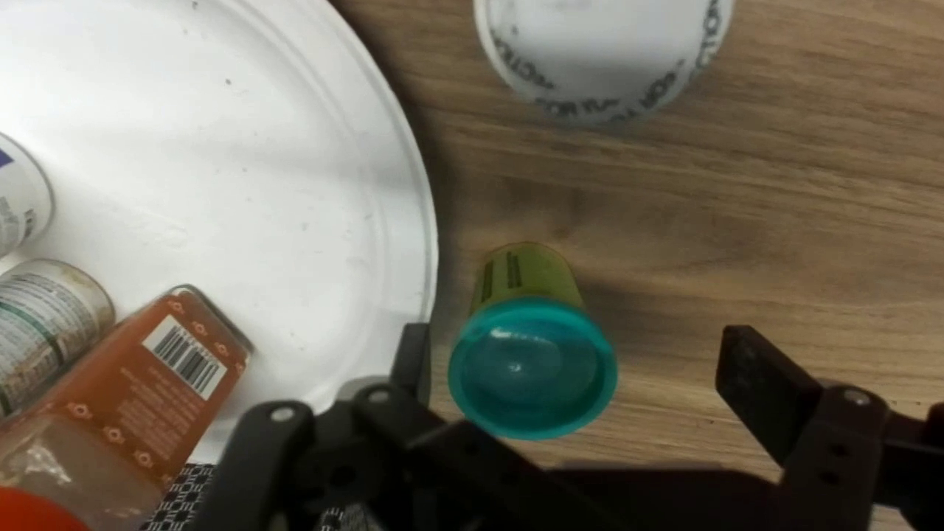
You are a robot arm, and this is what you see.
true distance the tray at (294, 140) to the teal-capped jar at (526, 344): 104 mm
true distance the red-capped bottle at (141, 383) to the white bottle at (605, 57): 173 mm
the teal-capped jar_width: 47 mm
